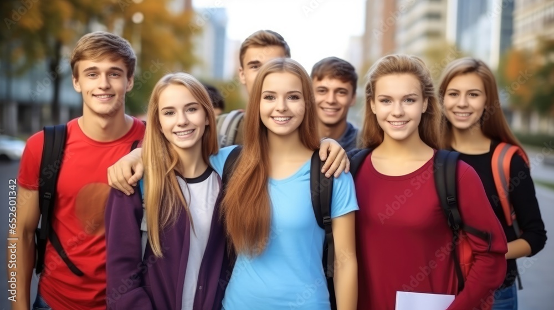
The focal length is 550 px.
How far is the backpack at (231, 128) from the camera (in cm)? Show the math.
Opposite edges: (233, 110), (221, 147)
True span ≈ 31.5 cm
Apparent span = √((233 − 221)² + (147 − 110)²) = 39 px
Distance from the camera = focal length × true span ÷ apparent span = 550 × 31.5 ÷ 39 = 444.2 cm
